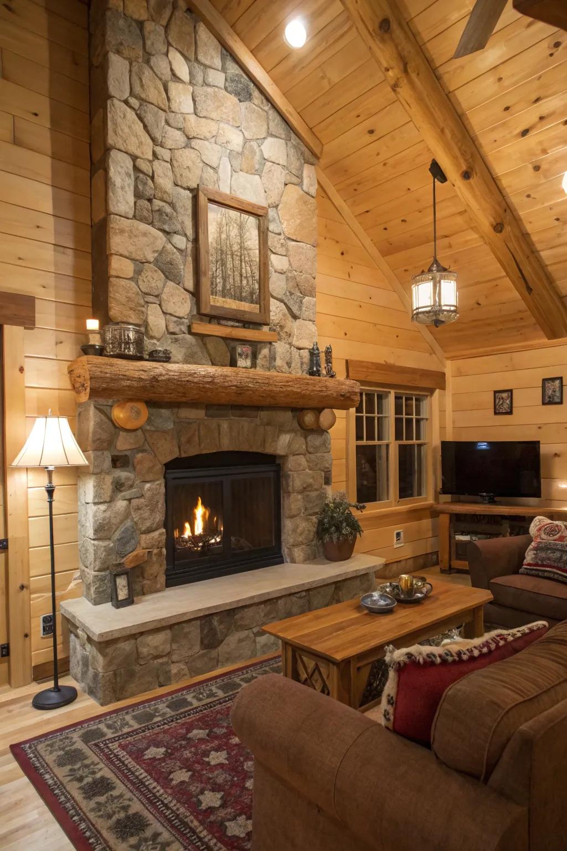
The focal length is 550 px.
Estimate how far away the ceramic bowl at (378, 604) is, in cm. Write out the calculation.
Endpoints: (361, 597), (394, 610)
Real size ≈ 18.5 cm
Size in pixels = √((394 − 361)² + (610 − 597)²) = 35 px
Depth = focal length × real size / size in pixels = 550 × 18.5 / 35 = 290.7 cm
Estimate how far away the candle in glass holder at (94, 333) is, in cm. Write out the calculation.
Endpoints: (92, 318), (94, 345)
Real size ≈ 15.6 cm
Size in pixels = √((94 − 92)² + (345 − 318)²) = 27 px
Depth = focal length × real size / size in pixels = 550 × 15.6 / 27 = 317.8 cm
